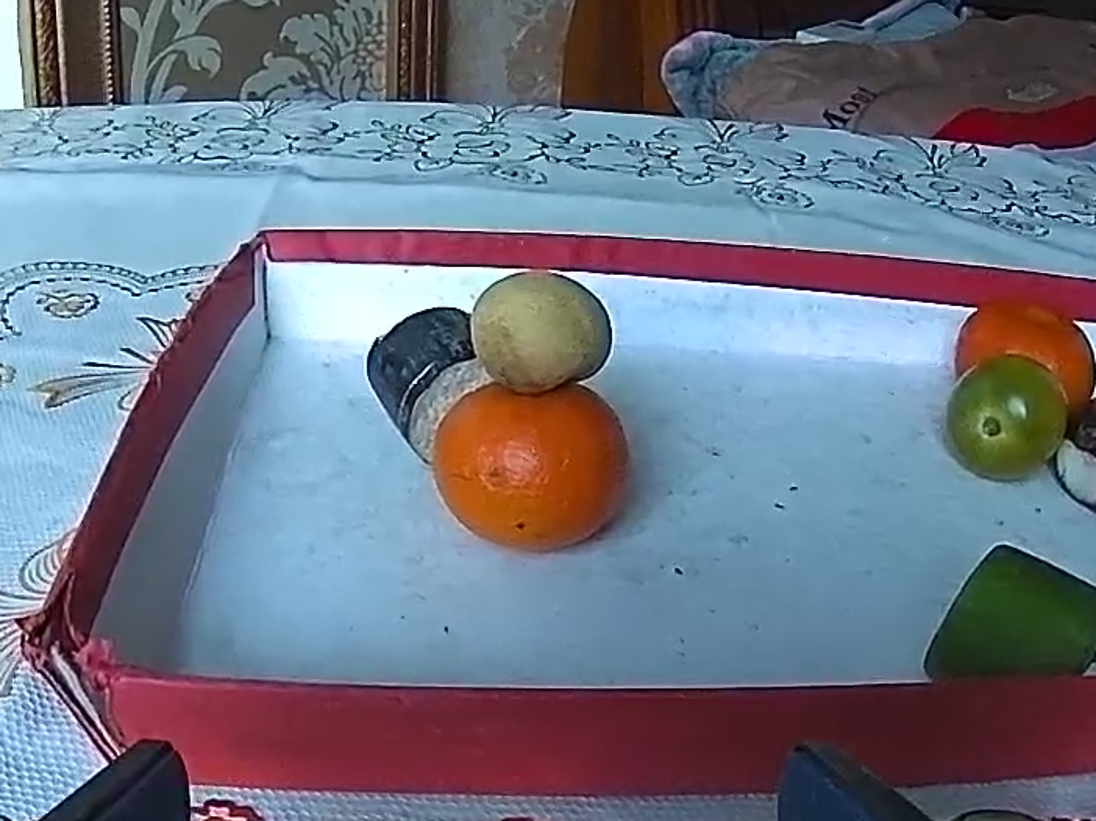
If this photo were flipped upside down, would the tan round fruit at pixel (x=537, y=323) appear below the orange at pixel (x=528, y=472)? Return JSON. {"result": "yes"}
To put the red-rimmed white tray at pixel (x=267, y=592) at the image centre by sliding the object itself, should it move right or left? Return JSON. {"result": "right"}
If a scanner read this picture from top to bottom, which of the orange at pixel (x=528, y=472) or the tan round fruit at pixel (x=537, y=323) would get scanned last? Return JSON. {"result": "the orange"}
